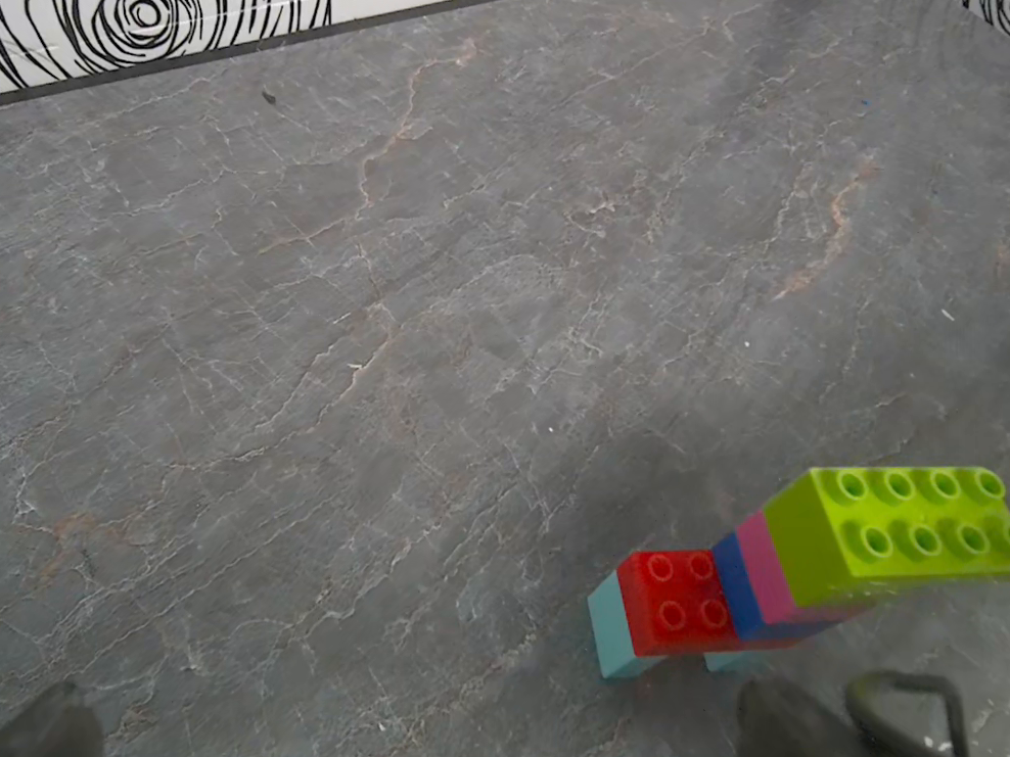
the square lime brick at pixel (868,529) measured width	3.4cm.
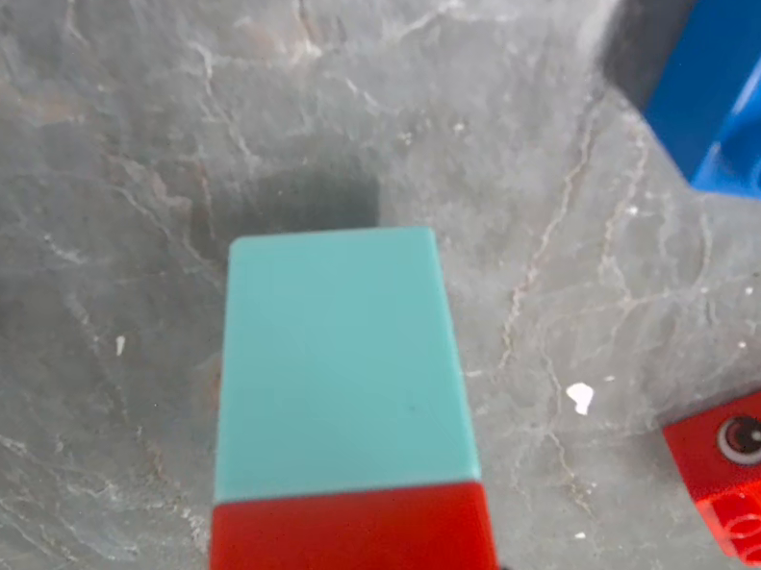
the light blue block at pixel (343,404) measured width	3.1cm.
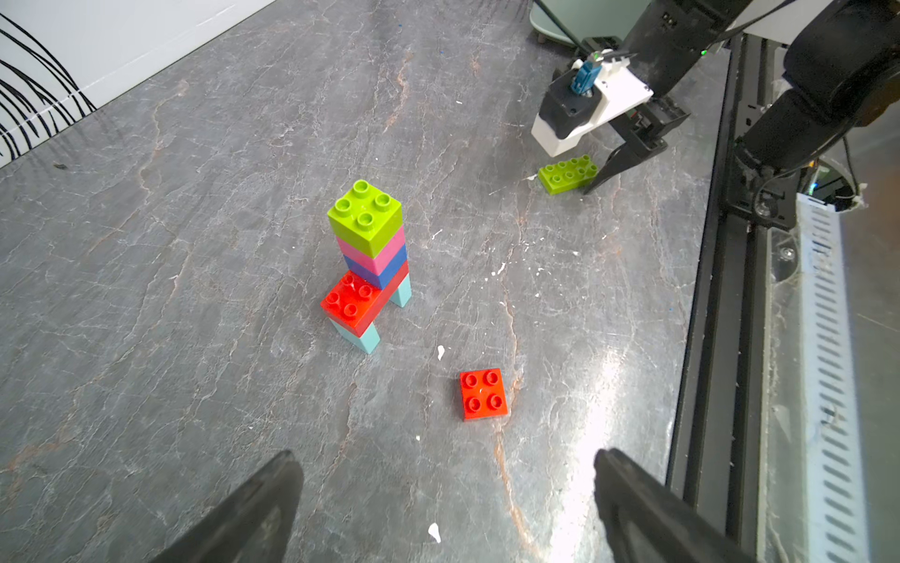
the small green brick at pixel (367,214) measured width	3.7cm.
